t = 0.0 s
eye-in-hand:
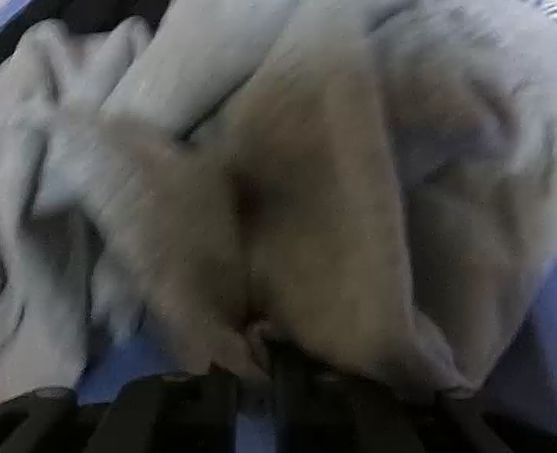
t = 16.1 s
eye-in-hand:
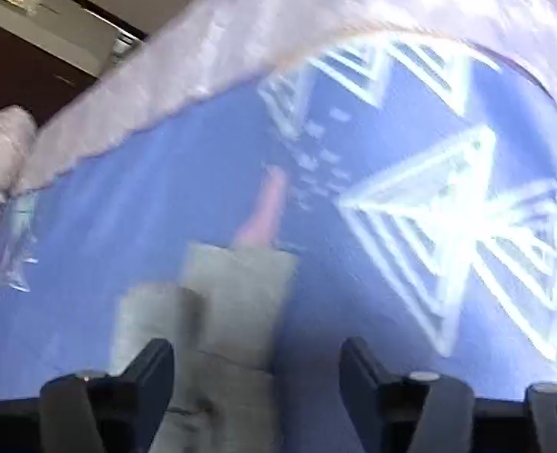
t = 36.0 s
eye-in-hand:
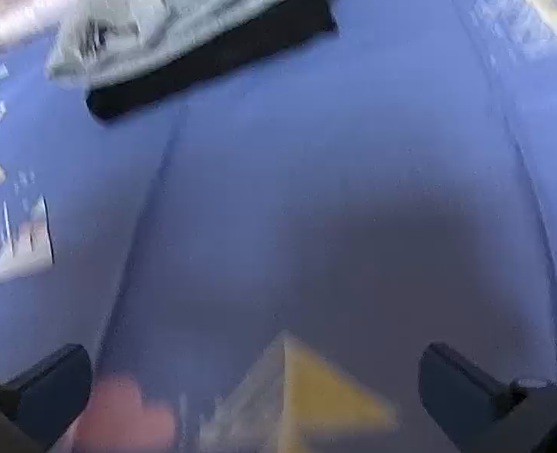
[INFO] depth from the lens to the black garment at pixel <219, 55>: 49.1cm.
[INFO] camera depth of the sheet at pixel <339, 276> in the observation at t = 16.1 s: 21.9cm.
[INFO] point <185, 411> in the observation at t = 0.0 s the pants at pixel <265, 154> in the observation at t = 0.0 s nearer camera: Point <185, 411> in the observation at t = 0.0 s.
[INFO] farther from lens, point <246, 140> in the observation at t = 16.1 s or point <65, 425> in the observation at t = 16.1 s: Point <246, 140> in the observation at t = 16.1 s.
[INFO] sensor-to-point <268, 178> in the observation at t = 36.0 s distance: 37.2cm.
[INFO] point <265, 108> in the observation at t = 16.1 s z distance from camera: 30.5cm.
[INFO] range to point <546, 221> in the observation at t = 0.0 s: 10.8cm.
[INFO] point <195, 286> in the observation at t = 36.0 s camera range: 32.3cm.
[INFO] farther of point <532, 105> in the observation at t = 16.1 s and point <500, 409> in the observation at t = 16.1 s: Point <532, 105> in the observation at t = 16.1 s.
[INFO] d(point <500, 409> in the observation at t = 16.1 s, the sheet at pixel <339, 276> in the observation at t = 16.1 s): 13.1cm.
